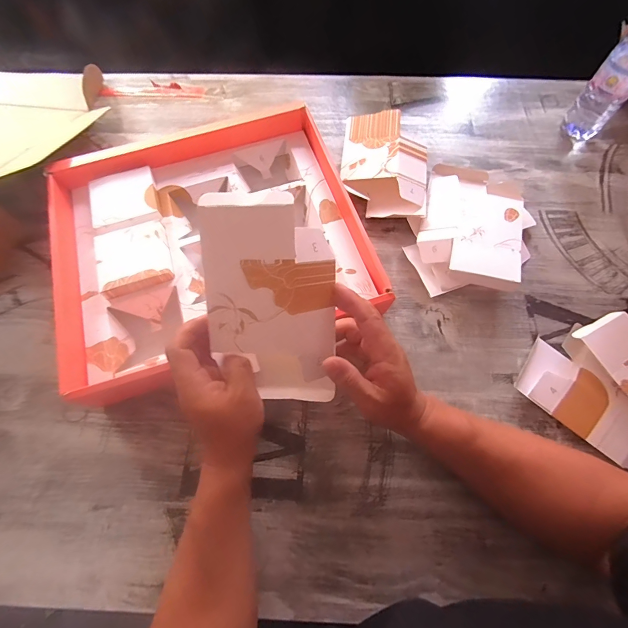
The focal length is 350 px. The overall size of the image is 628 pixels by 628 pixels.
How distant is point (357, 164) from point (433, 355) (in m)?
0.30

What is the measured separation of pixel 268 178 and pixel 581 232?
47.0 centimetres

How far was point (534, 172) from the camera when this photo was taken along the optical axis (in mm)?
548

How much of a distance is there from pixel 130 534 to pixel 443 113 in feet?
2.44

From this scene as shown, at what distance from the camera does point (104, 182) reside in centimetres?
48.3

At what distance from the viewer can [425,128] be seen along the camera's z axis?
23.01 inches

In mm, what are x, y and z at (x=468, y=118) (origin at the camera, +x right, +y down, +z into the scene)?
(262, -332, 592)

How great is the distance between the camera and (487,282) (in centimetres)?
44.0

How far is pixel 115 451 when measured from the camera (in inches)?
15.93

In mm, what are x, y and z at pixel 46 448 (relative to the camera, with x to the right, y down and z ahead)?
(-312, 157, 407)

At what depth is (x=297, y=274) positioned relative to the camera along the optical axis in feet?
1.01

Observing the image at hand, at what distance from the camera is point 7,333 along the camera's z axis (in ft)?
1.51

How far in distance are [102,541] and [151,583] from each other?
68 mm

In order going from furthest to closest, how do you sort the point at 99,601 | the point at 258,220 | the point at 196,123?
the point at 196,123 → the point at 99,601 → the point at 258,220

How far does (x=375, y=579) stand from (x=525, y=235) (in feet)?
1.57

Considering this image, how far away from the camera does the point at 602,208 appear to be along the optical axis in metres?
0.53

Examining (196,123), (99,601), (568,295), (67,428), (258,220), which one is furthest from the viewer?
(196,123)

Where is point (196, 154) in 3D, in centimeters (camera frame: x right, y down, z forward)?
(-17.7, -24.0, 52.6)

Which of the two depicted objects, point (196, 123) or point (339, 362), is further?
point (196, 123)

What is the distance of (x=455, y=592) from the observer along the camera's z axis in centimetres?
35.3

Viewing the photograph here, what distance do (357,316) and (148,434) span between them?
0.932 feet

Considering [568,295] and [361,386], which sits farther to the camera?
[568,295]

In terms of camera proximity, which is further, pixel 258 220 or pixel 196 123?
pixel 196 123
